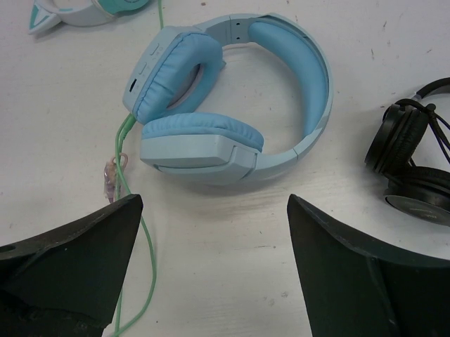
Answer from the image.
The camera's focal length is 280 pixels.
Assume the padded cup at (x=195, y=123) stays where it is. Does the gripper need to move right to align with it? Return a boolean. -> False
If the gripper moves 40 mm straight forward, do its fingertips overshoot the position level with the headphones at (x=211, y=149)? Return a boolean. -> False
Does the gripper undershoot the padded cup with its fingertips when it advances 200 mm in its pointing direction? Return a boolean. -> False
